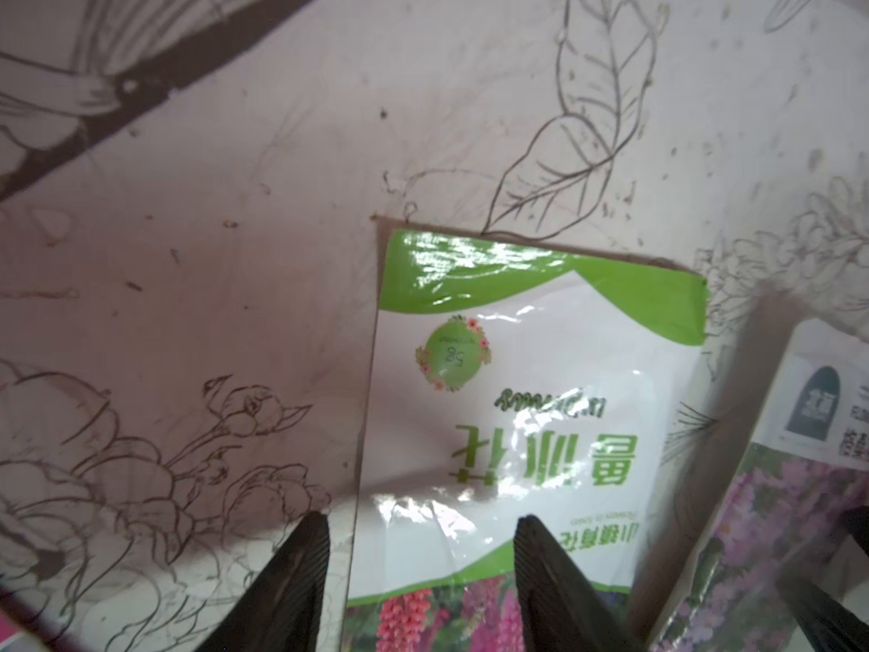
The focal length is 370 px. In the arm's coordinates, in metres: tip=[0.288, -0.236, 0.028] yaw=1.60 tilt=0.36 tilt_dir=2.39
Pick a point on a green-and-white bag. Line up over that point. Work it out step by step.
Green-and-white bag: at (531, 400)
Where the gripper would land: (412, 496)
Offset right in the image ≈ 0.035 m
Offset up in the image ≈ 0.026 m
Image right, in the arm's axes = (cos(yaw), sin(yaw)) = (cos(1.60), sin(1.60)) = (-0.029, 1.000)
Image up, in the arm's axes = (-sin(yaw), cos(yaw)) = (-1.000, -0.029)
Move = offset right × image right + offset up × image up = 0.035 × (-0.029, 1.000) + 0.026 × (-1.000, -0.029) = (-0.027, 0.034) m
Target = tip + move = (0.288, -0.236) + (-0.027, 0.034) = (0.261, -0.202) m
Distance to move = √((-0.027)² + 0.034²) = 0.043 m
Already lined up (within 0.02 m)? 0.043 ≥ 0.02, so no
